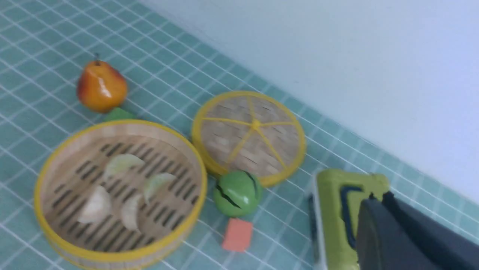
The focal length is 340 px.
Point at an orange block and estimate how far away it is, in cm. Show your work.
Position in the image: (237, 240)
Opposite edges: (234, 250), (242, 220)
Size in the image = √((242 - 234)² + (250 - 220)²) = 31 px
Actual size ≈ 4.1 cm
Depth = focal length × actual size / size in the image = 340 × 4.1 / 31 = 45.0 cm
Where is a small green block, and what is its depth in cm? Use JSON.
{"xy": [118, 114], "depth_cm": 53.5}
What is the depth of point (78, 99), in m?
0.568
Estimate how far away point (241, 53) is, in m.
0.721
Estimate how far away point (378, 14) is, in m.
0.524
